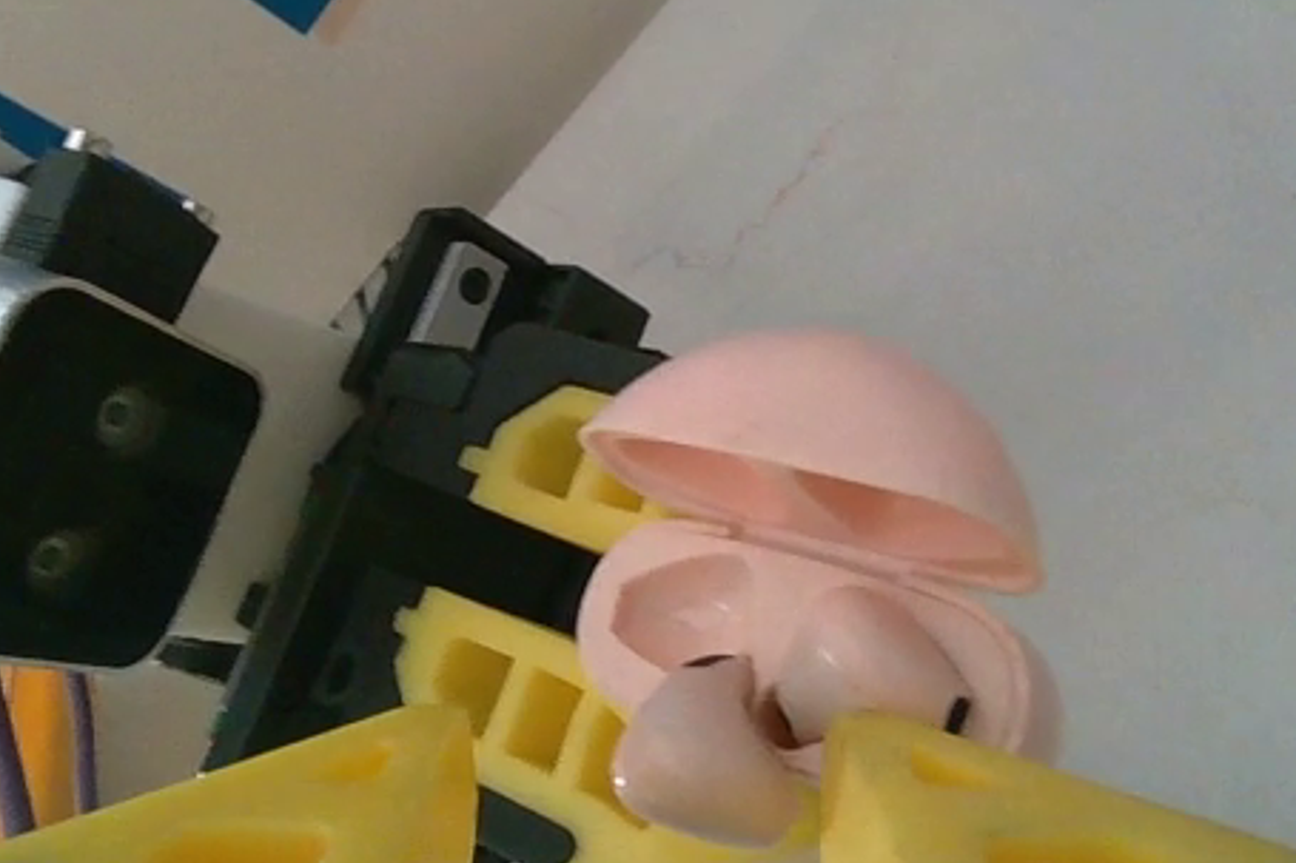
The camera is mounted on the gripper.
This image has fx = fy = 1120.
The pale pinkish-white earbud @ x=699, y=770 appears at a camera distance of 92 millimeters.
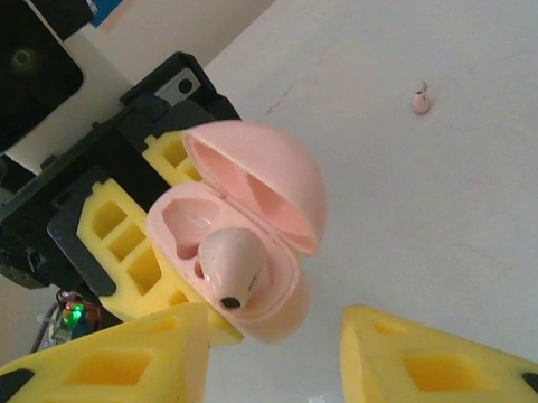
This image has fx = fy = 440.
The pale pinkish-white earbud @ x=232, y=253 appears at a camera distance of 95 millimeters.
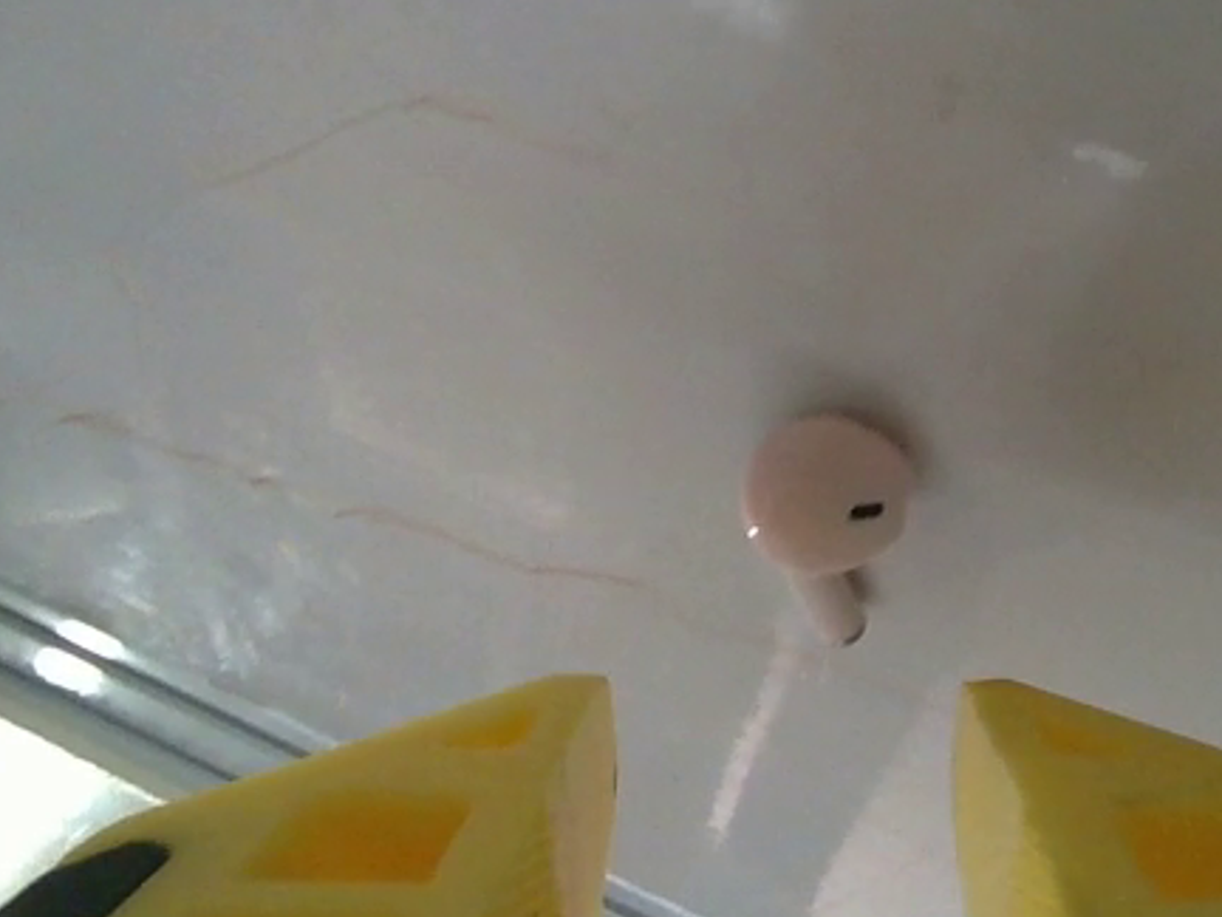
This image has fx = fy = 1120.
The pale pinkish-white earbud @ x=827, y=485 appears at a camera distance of 109 millimeters.
